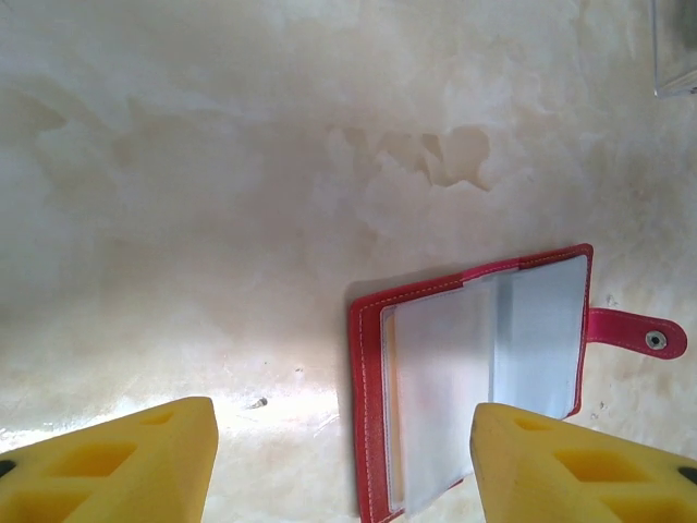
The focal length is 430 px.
measured depth of the spot at pixel x=227, y=59 = 5.1 inches
3D distance between the spot at pixel x=256, y=122 and the spot at pixel x=308, y=464 = 5.1 inches
more distant of the spot at pixel x=308, y=464 / the spot at pixel x=545, y=184 = the spot at pixel x=545, y=184
which farther the spot at pixel x=407, y=124 vs the spot at pixel x=212, y=166 = the spot at pixel x=407, y=124
measured depth of the spot at pixel x=137, y=136 = 4.8 inches
estimated depth of the spot at pixel x=256, y=122 = 5.4 inches
direct distance the spot at pixel x=227, y=59–the spot at pixel x=137, y=136 = 1.4 inches
